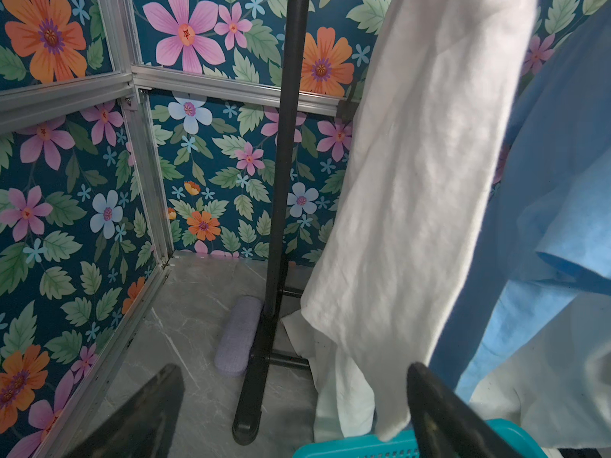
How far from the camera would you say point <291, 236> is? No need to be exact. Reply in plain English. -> I'd estimate 681 mm.
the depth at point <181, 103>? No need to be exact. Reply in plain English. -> About 505 mm from the camera.
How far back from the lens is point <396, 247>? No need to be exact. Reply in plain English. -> I'd estimate 156 mm.
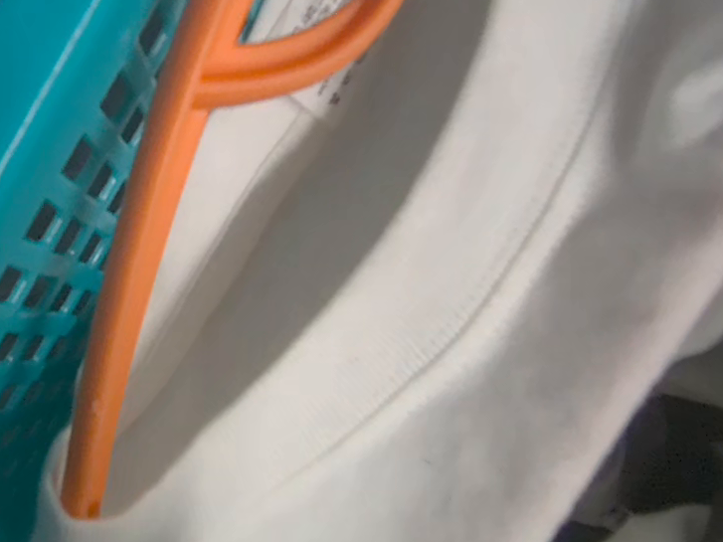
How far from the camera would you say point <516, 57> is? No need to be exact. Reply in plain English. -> I'd estimate 130 mm.
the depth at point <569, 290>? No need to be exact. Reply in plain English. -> About 154 mm from the camera.
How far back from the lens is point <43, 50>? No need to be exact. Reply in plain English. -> I'd estimate 71 mm.
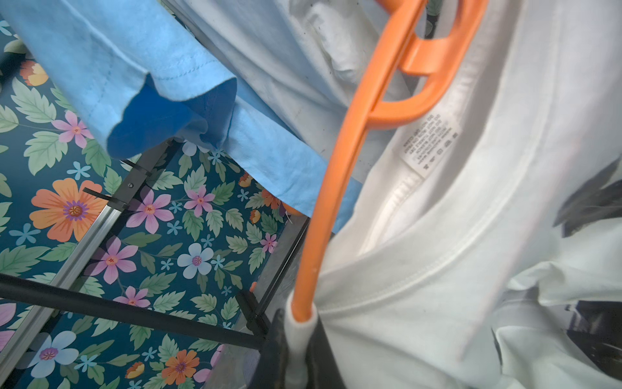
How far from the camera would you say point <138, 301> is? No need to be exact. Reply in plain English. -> I'd estimate 503 mm.
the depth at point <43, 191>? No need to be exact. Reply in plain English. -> About 397 mm from the camera.
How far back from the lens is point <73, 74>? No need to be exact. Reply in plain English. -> I'd estimate 111 mm.
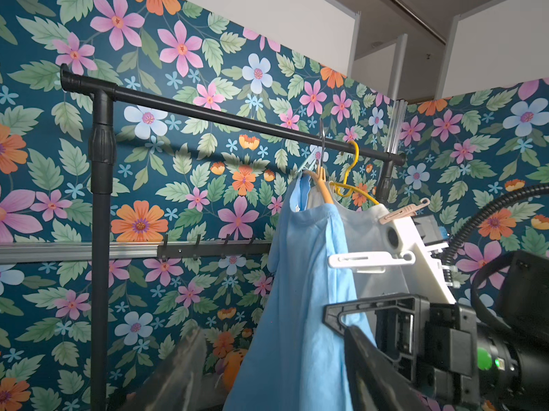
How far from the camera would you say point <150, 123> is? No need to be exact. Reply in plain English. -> I'd estimate 527 mm.
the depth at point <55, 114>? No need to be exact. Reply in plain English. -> About 455 mm from the camera.
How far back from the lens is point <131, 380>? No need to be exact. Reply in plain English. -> I'd estimate 624 mm.
